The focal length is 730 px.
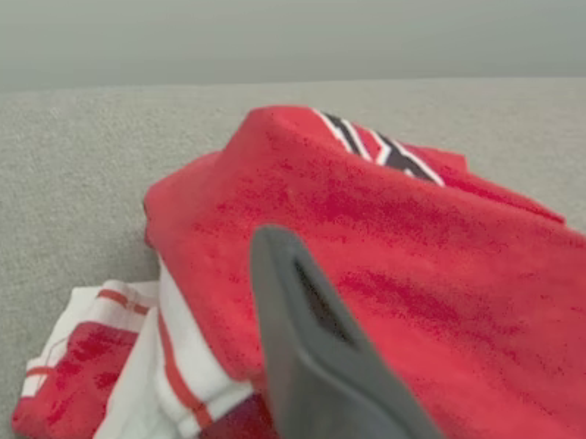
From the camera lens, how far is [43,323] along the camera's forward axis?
25.6cm

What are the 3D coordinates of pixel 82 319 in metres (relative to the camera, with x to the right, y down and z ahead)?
(-0.074, 0.036, 0.246)

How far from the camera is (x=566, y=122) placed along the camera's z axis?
1.800 ft

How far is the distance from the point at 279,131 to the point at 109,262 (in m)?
0.13

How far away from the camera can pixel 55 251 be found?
287mm

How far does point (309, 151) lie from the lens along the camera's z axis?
0.620 ft

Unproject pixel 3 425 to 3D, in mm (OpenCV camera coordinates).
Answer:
(-94, 68, 222)

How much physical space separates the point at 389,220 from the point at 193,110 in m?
0.25

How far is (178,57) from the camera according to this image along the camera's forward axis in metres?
0.76

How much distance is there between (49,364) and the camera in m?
0.23

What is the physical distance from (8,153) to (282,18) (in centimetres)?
52.0

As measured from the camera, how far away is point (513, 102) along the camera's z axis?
0.56 meters

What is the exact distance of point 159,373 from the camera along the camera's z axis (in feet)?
0.54

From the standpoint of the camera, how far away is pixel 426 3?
905 mm

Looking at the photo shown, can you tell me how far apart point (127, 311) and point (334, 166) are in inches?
4.10

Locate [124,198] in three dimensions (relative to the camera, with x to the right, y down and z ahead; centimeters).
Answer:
(-7.8, -1.0, 32.5)
